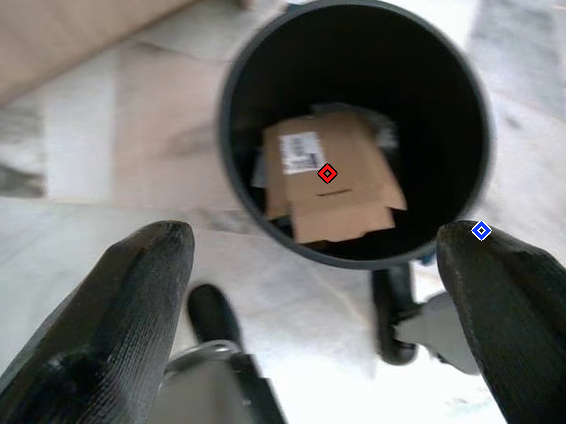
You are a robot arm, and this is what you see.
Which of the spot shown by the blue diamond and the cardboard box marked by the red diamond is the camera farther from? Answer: The cardboard box marked by the red diamond.
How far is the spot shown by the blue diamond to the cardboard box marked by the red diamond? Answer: 15.4 inches.
